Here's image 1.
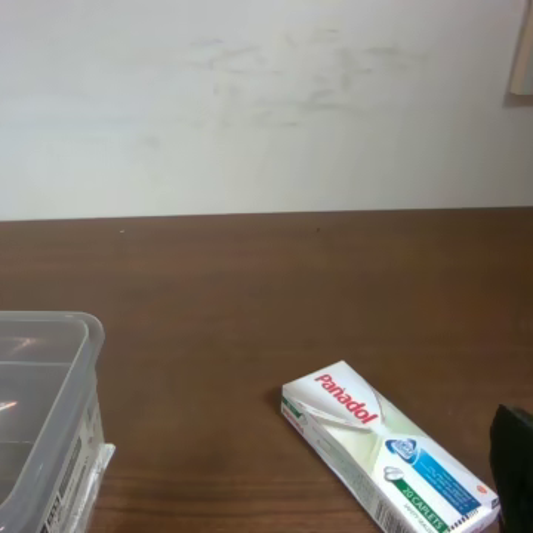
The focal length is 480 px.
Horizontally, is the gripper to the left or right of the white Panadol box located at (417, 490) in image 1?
Left
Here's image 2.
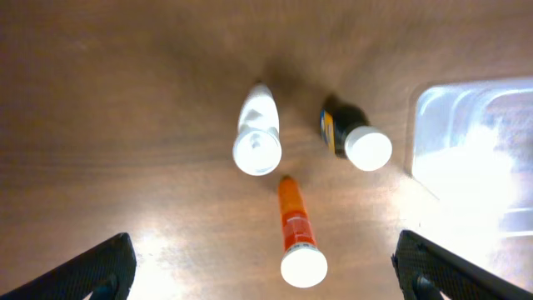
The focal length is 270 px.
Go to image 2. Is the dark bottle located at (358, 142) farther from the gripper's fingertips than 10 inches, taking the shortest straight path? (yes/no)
No
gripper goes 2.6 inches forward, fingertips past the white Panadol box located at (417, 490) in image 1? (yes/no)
No
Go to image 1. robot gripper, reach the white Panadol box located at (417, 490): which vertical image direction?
Down
